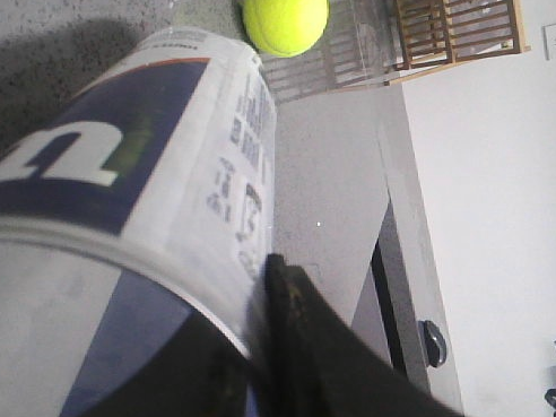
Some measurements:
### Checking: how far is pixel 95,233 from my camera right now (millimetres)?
83

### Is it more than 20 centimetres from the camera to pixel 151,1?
yes

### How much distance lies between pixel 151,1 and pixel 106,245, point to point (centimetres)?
24.3

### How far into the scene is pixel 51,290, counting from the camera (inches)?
5.7

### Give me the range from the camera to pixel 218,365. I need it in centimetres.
7.7

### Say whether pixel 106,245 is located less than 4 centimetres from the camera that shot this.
no

